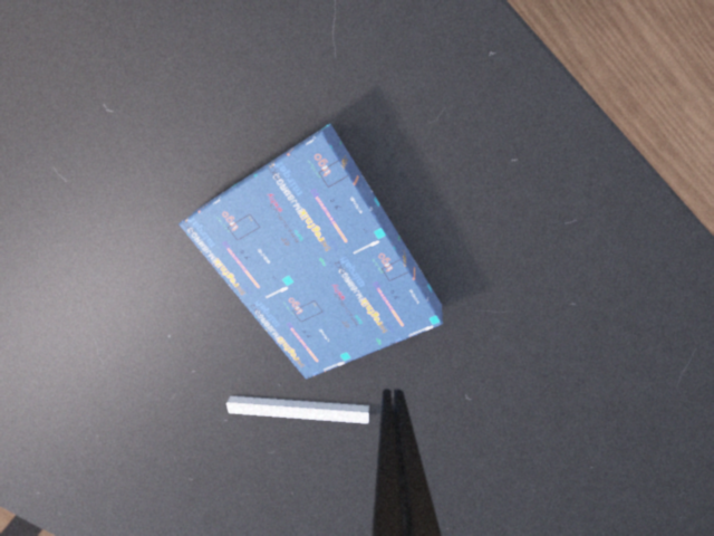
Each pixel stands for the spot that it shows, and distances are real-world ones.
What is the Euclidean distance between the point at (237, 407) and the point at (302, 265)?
14.9 cm
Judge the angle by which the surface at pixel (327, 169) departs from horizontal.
0 degrees
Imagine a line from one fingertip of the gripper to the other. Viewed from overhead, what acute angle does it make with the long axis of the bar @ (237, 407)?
3 degrees
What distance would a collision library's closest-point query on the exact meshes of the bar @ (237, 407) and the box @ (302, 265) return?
4.3 cm
